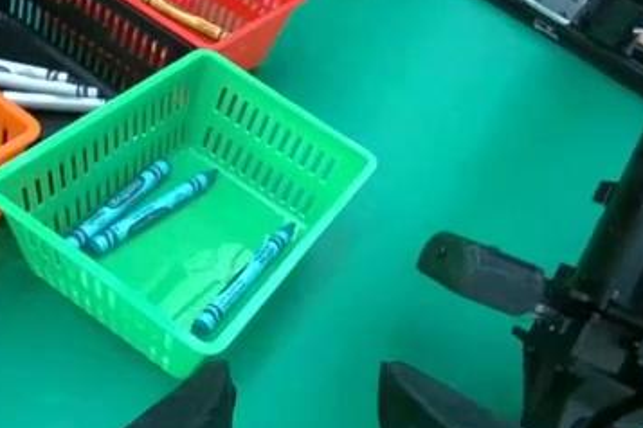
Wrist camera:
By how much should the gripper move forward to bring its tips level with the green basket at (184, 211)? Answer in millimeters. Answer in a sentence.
Projected onto the approach axis, the distance from the fingertips to the green basket at (184, 211) comes to 213 mm.
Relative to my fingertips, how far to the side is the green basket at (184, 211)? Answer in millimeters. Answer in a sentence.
The side offset from the fingertips to the green basket at (184, 211) works out to 47 mm left.
